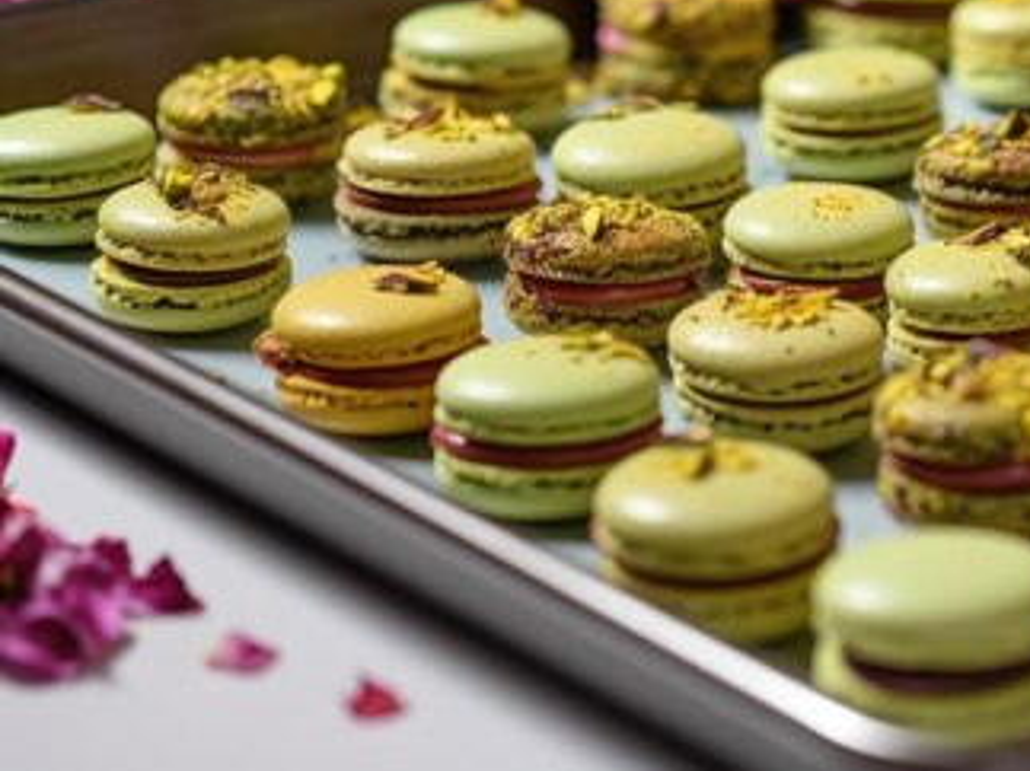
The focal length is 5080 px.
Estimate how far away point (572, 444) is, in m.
0.96
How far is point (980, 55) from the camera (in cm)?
120.1
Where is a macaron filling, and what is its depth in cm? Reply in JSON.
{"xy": [543, 453], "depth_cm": 95.4}
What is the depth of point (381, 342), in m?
1.00
